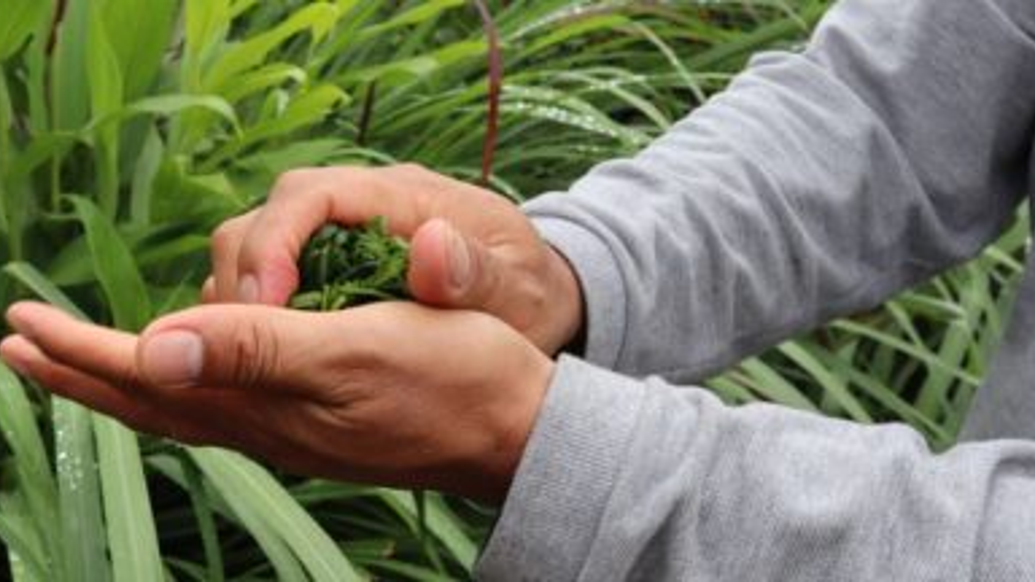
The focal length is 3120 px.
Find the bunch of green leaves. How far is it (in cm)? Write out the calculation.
Pixel: (351, 268)
Edges: (300, 281), (405, 251)
Size in pixels = √((405 - 300)² + (281 - 251)²) = 109 px
Physical size ≈ 3.7 cm
Distance from the camera = focal length × physical size / size in pixels = 3120 × 3.7 / 109 = 105.9 cm
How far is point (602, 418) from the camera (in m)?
0.951
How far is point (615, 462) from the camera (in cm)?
94.5
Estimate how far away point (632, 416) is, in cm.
95.2
